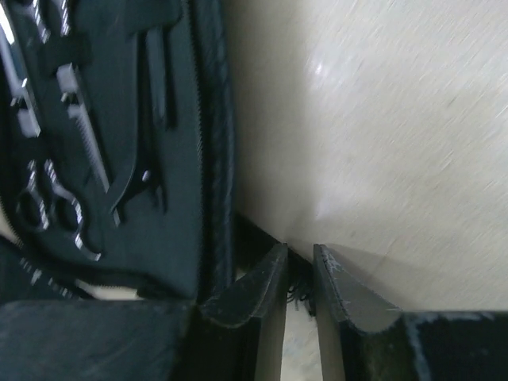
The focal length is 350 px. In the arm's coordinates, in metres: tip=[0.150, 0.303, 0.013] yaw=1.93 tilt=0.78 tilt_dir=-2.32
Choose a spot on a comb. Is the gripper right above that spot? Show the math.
Comb: at (302, 288)
Where the gripper would land: (307, 251)
Gap right in the image ≈ -0.002 m
Gap up in the image ≈ -0.017 m
Image right, in the arm's axes = (cos(yaw), sin(yaw)) = (cos(1.93), sin(1.93)) = (-0.352, 0.936)
Image up, in the arm's axes = (-sin(yaw), cos(yaw)) = (-0.936, -0.352)
Move = gap right × image right + gap up × image up = -0.002 × (-0.352, 0.936) + (-0.017) × (-0.936, -0.352) = (0.017, 0.004) m
Target = tip + move = (0.150, 0.303) + (0.017, 0.004) = (0.167, 0.307) m
Distance to move = √(0.017² + 0.004²) = 0.017 m
Lined up (within 0.02 m)? 0.017 < 0.02, so yes
